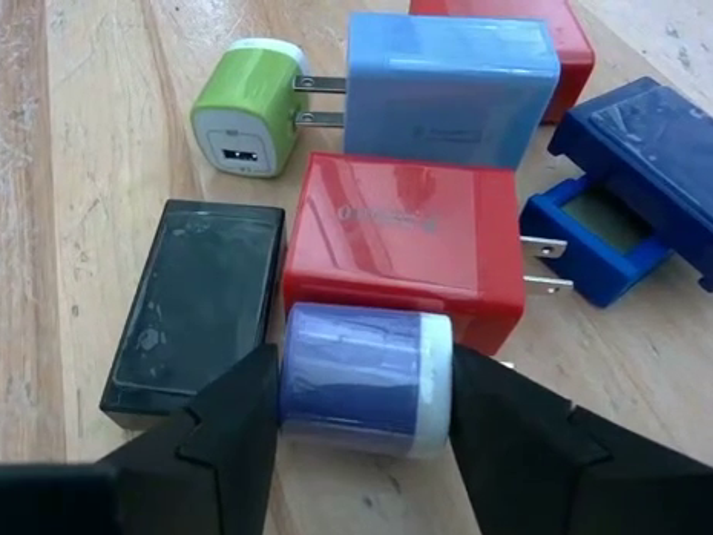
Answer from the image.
- distance camera to the green charger located at (250, 126) (cm): 14.7
- the green charger located at (250, 126) est. width (cm): 3.0
- sensor-to-dark grey flat block located at (198, 308) distance (cm): 12.1
- object length the green charger located at (250, 126) (cm): 4.4
